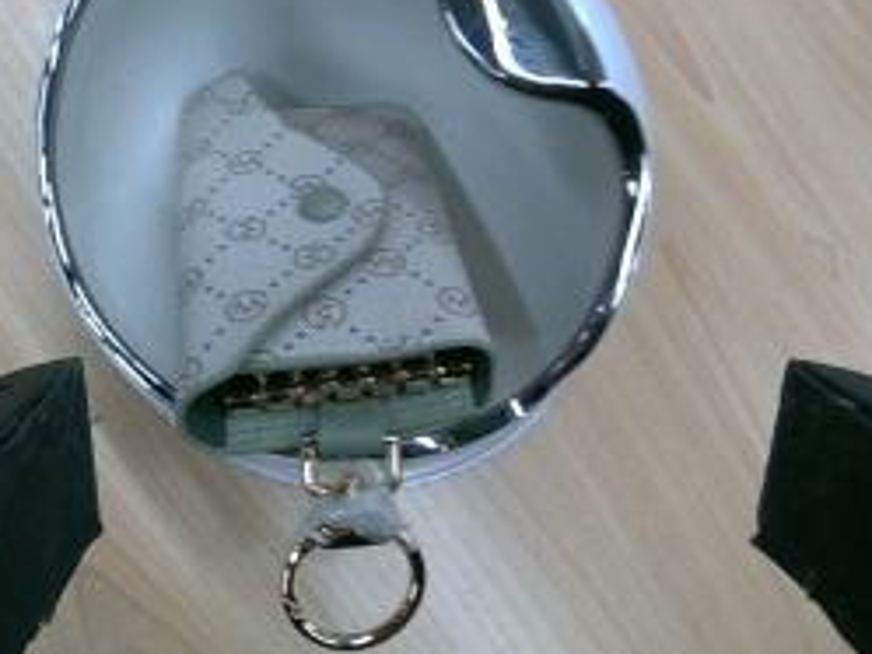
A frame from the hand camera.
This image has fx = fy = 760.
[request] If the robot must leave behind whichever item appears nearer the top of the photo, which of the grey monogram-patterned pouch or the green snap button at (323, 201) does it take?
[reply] the grey monogram-patterned pouch
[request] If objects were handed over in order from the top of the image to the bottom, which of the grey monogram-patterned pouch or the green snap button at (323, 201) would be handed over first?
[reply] the green snap button
